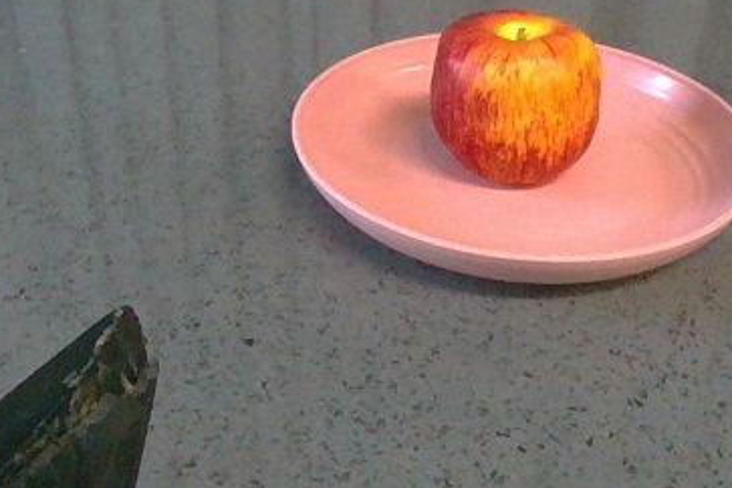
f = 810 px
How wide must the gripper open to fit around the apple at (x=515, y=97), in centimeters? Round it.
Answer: About 7 centimeters.
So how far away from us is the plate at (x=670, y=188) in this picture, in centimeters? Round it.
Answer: About 34 centimeters.
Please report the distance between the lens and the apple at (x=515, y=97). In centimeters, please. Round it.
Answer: About 31 centimeters.
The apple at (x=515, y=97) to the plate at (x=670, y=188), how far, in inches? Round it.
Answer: About 3 inches.
